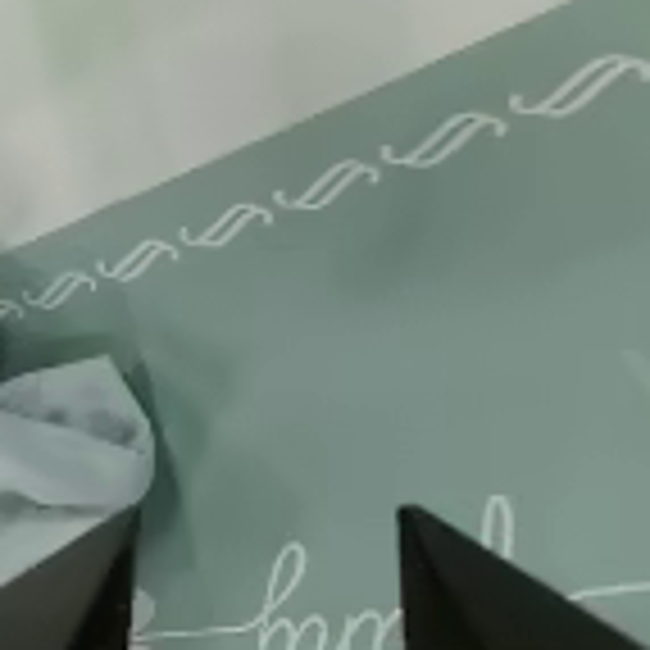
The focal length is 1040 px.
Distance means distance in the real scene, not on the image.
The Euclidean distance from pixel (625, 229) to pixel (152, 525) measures 17.4 cm.
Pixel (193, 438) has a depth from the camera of 31.9 cm.
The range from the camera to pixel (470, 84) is 26.1 cm.
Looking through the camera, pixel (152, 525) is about 33.2 cm away.
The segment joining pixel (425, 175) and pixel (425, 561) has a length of 12.4 cm.
